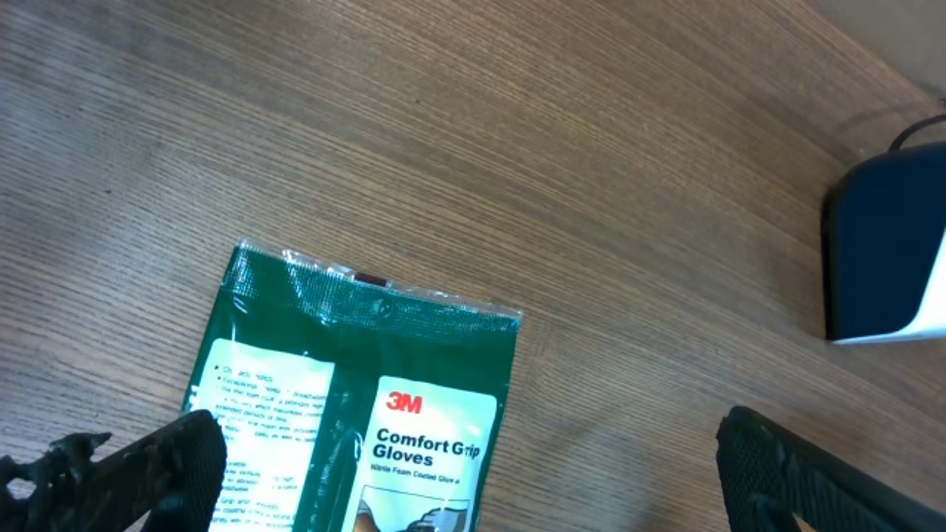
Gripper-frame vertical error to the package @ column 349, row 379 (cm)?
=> down by 6.5
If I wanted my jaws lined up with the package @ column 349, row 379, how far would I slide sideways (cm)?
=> left by 5.4
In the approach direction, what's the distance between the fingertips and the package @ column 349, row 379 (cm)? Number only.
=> 9.7
